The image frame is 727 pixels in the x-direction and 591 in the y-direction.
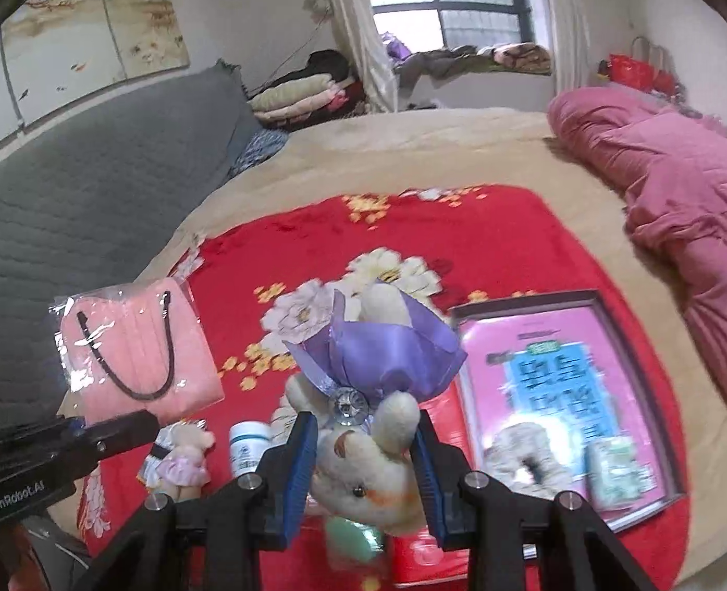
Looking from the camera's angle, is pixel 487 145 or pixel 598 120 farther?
pixel 487 145

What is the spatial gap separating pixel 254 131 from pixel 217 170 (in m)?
0.53

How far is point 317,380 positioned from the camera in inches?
4.71

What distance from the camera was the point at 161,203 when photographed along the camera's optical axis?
36.24 inches

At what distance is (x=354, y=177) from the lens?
2.915ft

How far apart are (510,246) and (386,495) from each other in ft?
1.67

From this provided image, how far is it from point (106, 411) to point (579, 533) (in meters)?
0.21

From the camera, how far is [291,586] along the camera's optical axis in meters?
0.20

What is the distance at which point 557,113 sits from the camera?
769 millimetres

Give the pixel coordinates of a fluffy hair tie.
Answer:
(518, 452)

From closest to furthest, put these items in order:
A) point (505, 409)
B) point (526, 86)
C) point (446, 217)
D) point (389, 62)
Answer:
point (505, 409) < point (446, 217) < point (389, 62) < point (526, 86)

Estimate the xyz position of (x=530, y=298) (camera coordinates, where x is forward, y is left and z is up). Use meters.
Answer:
(0.388, -0.224, 0.002)

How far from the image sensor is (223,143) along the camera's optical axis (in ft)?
4.27

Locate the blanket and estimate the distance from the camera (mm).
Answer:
(471, 233), 557 mm

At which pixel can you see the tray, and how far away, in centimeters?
(587, 355), 32.7 centimeters

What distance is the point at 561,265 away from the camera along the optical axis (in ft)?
1.50

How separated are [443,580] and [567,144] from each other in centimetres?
114.7

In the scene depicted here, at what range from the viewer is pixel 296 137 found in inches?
59.85

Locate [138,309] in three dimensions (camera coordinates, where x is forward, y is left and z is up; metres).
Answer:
(0.159, 0.135, -0.004)

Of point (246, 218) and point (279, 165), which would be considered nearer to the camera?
point (246, 218)

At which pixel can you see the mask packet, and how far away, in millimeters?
(138, 358), 147 millimeters

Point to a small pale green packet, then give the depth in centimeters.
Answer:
(613, 467), 20.3 centimeters
